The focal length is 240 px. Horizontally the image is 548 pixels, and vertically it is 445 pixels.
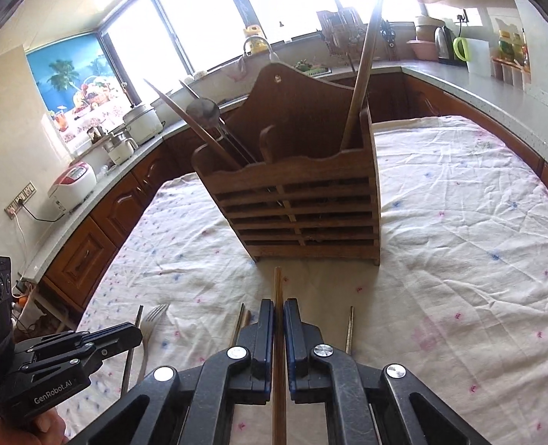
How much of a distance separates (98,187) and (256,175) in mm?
1313

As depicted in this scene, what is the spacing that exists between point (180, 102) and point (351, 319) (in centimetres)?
210.7

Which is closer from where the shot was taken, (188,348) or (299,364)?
(299,364)

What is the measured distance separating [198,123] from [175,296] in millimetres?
205

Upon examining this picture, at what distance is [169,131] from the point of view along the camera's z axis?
1382 mm

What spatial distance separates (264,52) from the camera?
1343 mm

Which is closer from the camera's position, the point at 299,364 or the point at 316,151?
the point at 299,364

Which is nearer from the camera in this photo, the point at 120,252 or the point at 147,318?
the point at 147,318

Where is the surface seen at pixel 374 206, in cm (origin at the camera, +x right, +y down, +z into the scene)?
(7.5, -1.3, 16.7)

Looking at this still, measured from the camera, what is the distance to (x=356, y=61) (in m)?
1.172

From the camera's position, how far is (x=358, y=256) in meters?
0.210

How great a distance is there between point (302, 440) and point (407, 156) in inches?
15.19

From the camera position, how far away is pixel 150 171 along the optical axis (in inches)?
49.33

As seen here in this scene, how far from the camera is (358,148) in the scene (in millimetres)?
156

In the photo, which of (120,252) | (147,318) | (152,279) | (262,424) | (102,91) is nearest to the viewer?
(262,424)

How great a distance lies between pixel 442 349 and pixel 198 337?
223 millimetres

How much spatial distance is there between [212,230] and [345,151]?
251mm

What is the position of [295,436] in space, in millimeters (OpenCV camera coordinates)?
(15, 150, 116)

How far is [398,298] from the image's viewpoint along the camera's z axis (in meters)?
0.174

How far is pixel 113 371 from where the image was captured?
203 mm

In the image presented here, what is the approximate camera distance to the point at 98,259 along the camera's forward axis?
87.7cm

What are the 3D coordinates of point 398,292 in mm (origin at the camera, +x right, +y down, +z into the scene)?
(107, 58, 178)

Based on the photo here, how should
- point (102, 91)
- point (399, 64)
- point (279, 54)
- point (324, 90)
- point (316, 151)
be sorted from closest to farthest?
1. point (324, 90)
2. point (316, 151)
3. point (399, 64)
4. point (279, 54)
5. point (102, 91)
